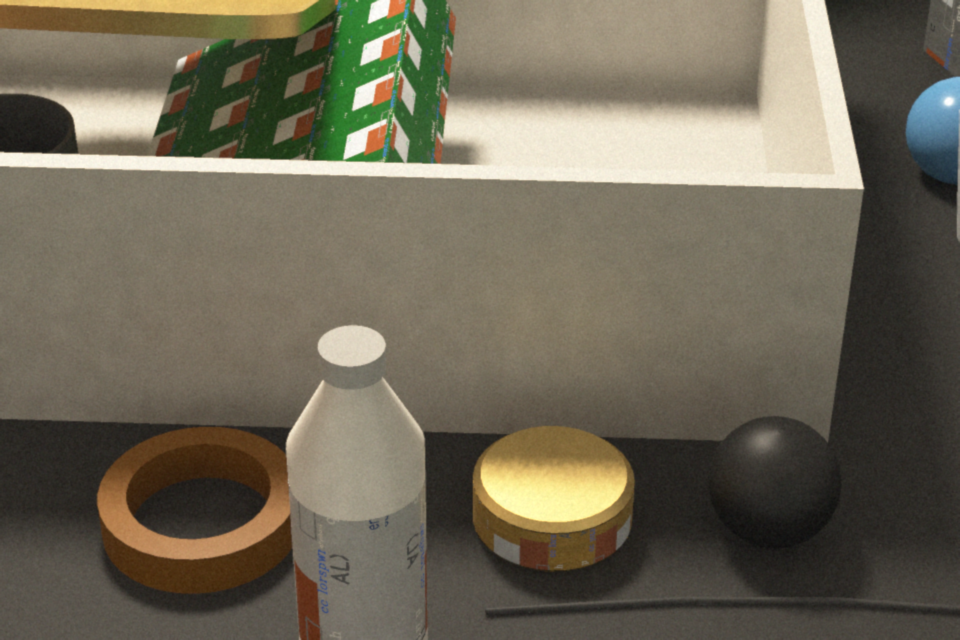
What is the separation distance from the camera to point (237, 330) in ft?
3.60

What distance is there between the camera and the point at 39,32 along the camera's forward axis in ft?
4.70

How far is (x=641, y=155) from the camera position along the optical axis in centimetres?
137.0

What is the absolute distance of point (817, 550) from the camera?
105.8 cm

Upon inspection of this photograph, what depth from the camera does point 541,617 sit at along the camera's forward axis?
101.7 centimetres

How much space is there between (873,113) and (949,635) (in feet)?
1.69

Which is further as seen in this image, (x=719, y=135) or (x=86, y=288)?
(x=719, y=135)

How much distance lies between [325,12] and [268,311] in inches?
9.51

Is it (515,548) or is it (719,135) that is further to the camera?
(719,135)

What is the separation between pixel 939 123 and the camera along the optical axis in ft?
4.29

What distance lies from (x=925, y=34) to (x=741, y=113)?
196mm

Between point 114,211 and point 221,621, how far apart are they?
222mm

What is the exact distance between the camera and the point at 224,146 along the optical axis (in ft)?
4.03

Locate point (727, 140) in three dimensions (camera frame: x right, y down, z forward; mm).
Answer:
(171, -124, 1386)

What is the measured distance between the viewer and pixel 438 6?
131.8cm

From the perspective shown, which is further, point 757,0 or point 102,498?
point 757,0

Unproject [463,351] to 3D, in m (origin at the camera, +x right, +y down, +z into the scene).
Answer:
(-0.009, 0.017, 1.101)

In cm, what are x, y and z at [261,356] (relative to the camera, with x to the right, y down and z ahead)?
(-12.1, 2.0, 110.8)

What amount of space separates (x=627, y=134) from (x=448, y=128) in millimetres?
124

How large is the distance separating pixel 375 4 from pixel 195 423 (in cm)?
31.4

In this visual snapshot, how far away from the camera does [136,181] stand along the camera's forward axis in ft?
3.42
